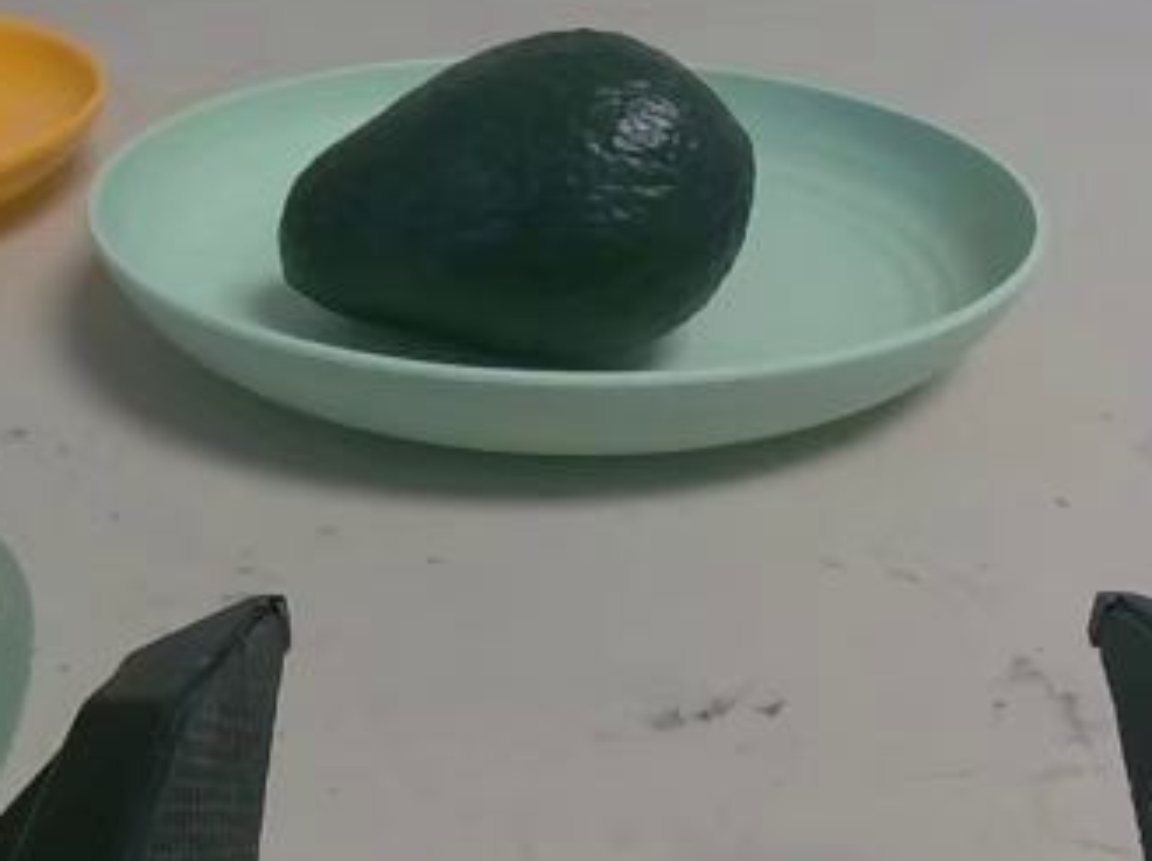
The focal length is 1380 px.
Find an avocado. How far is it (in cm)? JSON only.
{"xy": [544, 204], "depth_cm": 22.0}
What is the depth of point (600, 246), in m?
0.221
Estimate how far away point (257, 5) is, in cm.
45.0
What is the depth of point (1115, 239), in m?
0.318
